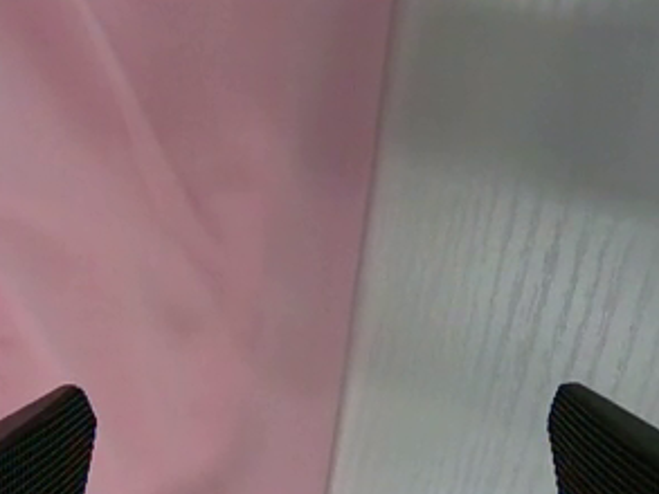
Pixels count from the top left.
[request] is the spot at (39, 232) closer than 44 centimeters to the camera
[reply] Yes.
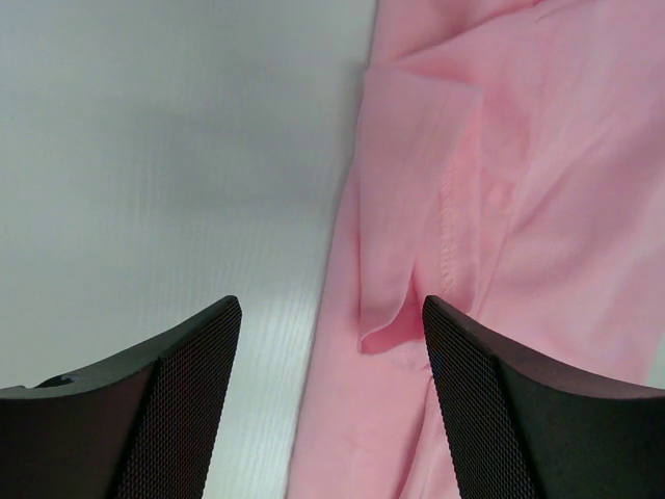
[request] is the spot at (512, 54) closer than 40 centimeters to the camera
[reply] Yes.
